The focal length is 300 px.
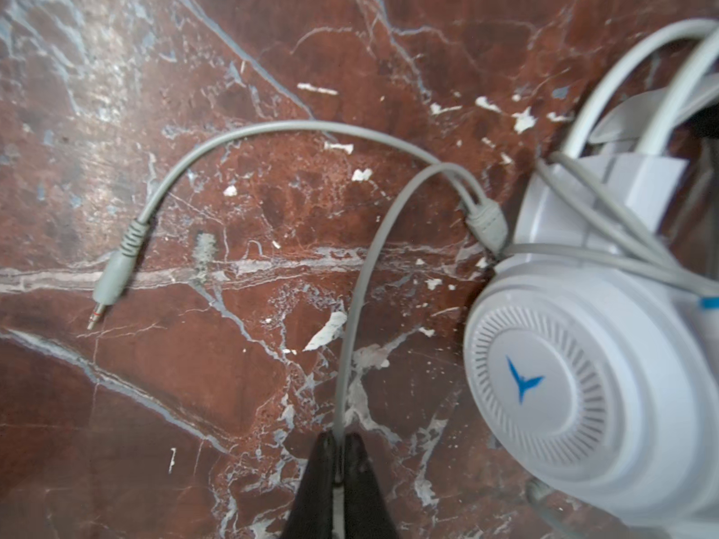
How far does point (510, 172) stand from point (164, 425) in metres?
0.209

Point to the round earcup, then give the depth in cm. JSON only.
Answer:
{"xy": [568, 387], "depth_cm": 11.3}

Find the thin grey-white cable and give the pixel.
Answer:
(358, 289)

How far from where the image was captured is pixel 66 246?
106 mm

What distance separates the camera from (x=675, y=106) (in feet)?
0.370

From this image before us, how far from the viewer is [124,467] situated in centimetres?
14.6

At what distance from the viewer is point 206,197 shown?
0.117 metres

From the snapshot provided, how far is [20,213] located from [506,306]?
186mm

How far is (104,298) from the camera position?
0.116 metres

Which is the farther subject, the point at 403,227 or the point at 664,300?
the point at 403,227

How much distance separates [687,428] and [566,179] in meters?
0.086

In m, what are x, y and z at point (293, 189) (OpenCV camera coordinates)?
(-0.028, -0.032, 0.126)

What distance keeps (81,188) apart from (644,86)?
25.6cm

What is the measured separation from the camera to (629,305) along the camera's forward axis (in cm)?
10.6

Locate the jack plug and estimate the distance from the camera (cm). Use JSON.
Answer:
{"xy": [114, 275], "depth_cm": 11.4}

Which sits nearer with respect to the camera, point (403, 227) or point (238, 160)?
point (238, 160)

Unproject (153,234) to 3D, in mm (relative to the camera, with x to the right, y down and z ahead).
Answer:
(-83, -13, 115)

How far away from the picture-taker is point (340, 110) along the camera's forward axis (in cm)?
12.2

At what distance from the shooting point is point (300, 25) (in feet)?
0.354
